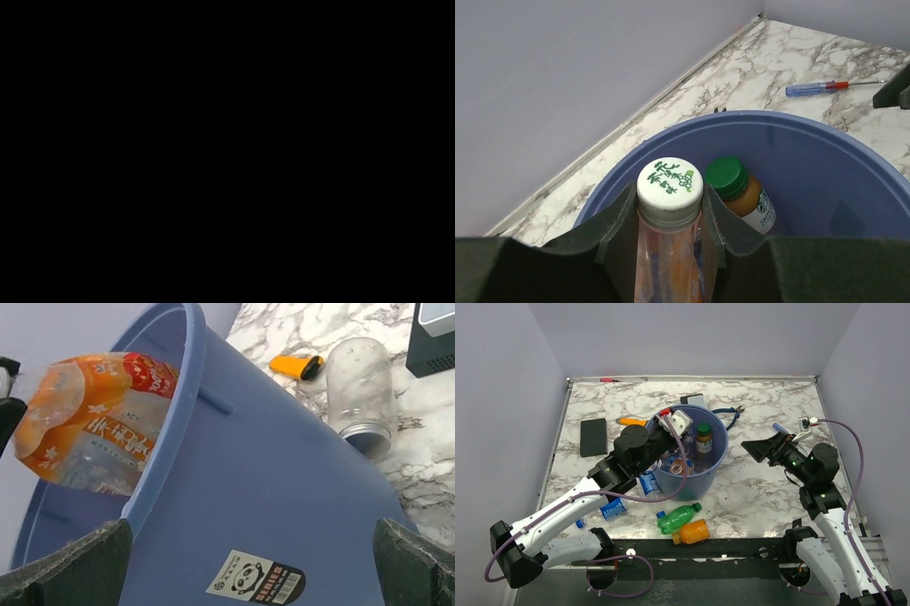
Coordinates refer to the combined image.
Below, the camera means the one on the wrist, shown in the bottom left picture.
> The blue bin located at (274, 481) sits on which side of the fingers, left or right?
right
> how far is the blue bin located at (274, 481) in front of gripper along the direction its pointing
72 mm
